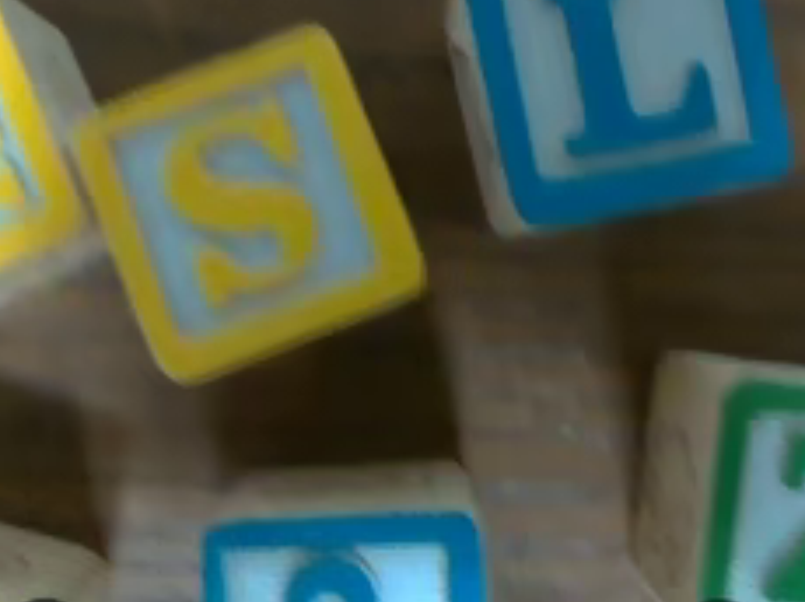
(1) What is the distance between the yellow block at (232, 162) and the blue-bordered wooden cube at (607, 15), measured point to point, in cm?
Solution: Roughly 4 cm
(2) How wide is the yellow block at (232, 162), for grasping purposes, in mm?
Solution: Roughly 30 mm
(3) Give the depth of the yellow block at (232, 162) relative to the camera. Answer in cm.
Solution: Roughly 12 cm
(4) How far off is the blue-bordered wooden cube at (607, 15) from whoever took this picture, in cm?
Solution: Roughly 12 cm
